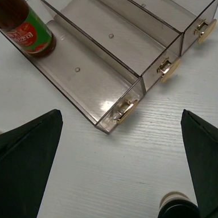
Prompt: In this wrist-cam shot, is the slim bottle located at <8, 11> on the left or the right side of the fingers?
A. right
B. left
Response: B. left

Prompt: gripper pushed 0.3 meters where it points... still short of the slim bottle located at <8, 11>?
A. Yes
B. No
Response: B. No

